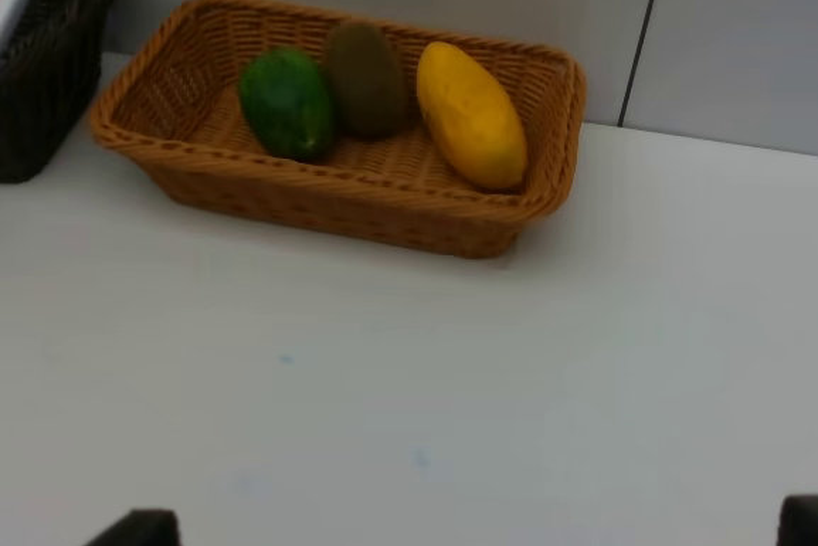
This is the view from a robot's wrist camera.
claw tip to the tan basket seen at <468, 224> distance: 417 mm.
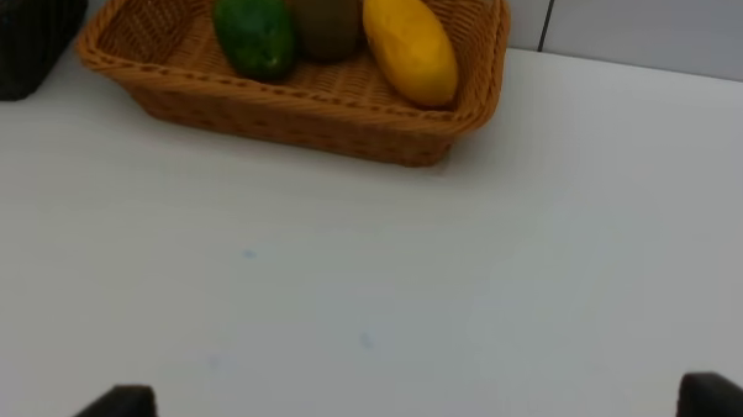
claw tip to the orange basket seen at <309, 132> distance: 442 mm.
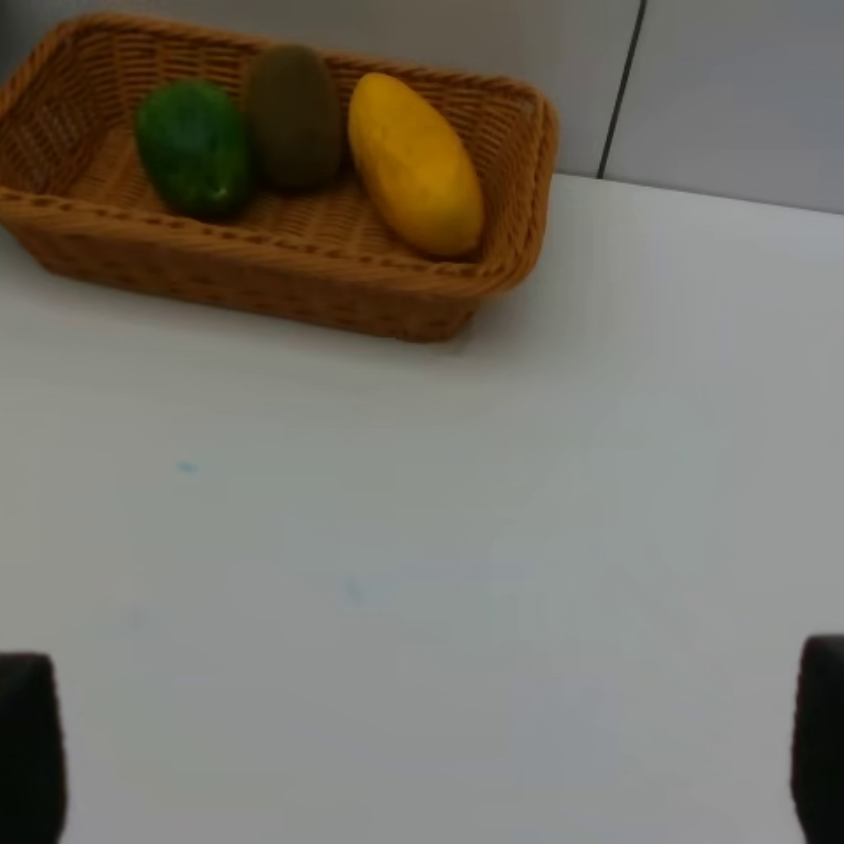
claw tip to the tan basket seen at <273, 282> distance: 433 mm.
